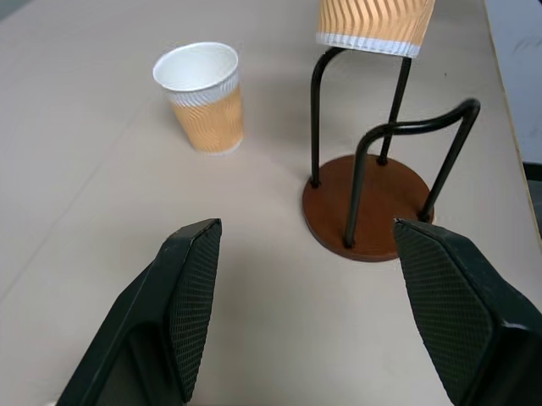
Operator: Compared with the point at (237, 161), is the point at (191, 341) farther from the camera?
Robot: Nope.
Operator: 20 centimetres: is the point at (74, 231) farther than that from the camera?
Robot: Yep.
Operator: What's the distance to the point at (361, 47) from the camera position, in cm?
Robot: 17
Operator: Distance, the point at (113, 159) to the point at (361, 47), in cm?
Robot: 28
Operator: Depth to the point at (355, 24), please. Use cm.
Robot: 16
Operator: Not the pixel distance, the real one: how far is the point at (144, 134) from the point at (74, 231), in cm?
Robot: 13
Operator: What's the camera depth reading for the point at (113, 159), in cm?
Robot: 35
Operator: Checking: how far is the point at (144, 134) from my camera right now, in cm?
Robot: 37
